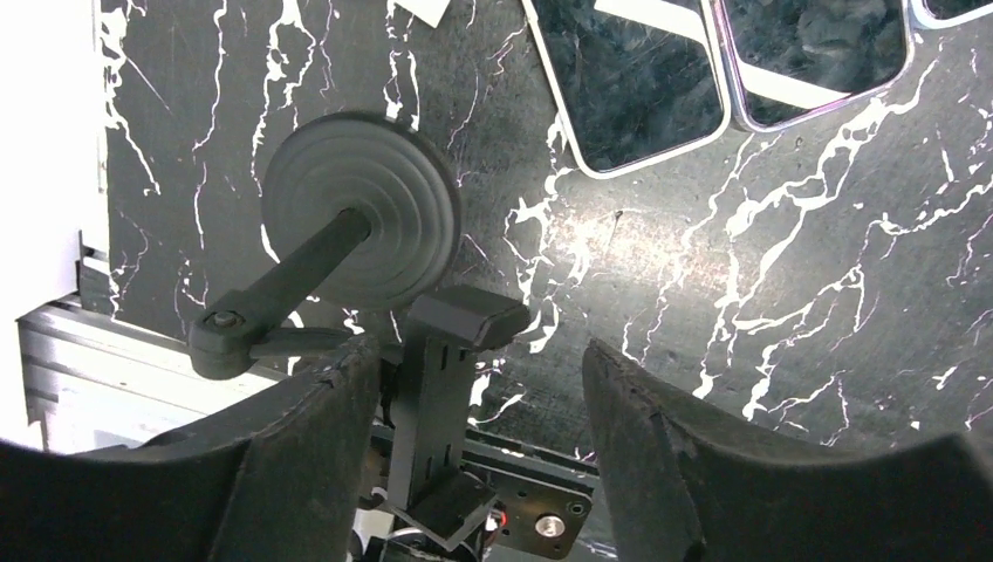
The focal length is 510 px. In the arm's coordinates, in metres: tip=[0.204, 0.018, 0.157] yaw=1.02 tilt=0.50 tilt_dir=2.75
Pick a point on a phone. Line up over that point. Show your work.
Phone: pixel (629, 52)
Where the gripper would land: (505, 221)
Offset right in the picture ~ 0.057 m
Offset up in the picture ~ 0.085 m
Picture right, in the arm's axes = (cos(yaw), sin(yaw)) = (cos(1.02), sin(1.02)) = (0.523, 0.852)
Picture up, in the arm's axes = (-sin(yaw), cos(yaw)) = (-0.852, 0.523)
Move = offset right * picture right + offset up * picture up = 0.057 * (0.523, 0.852) + 0.085 * (-0.852, 0.523) = (-0.043, 0.093) m
Goal = tip + move = (0.204, 0.018) + (-0.043, 0.093) = (0.161, 0.111) m
Length of the move = sqrt((-0.043)**2 + 0.093**2) = 0.102 m
Already lined up (within 0.02 m)? 0.102 >= 0.02, so no
